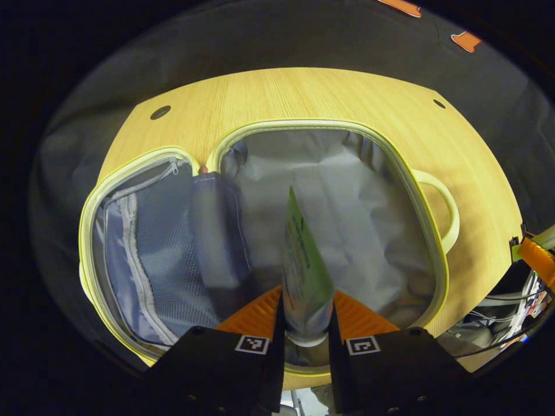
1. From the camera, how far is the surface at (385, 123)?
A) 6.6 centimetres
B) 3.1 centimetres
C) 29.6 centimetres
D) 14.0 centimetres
C
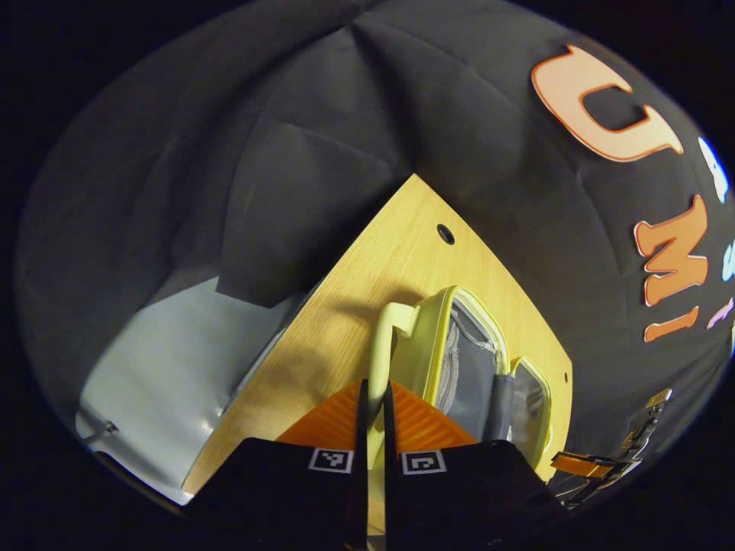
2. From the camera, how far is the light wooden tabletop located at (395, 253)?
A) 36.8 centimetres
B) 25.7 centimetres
A
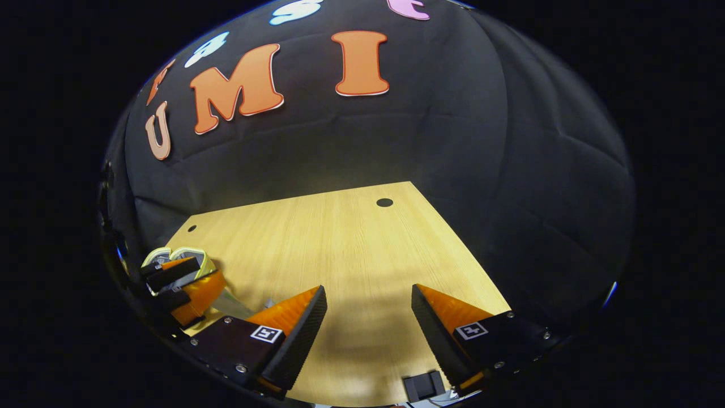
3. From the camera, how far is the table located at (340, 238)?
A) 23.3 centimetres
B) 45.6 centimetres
B
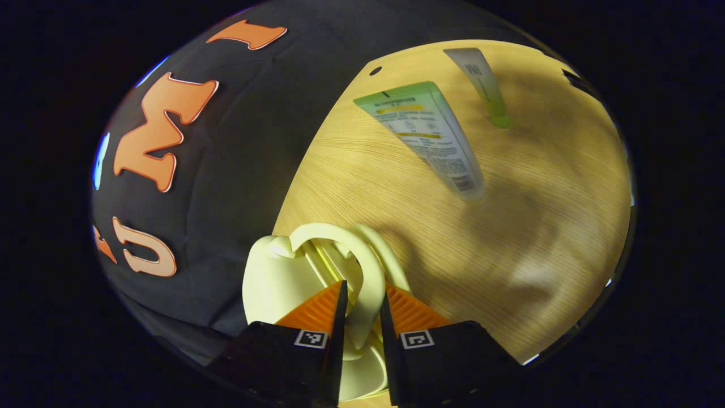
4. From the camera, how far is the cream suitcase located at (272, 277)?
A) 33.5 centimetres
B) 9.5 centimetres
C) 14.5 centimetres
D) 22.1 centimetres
C
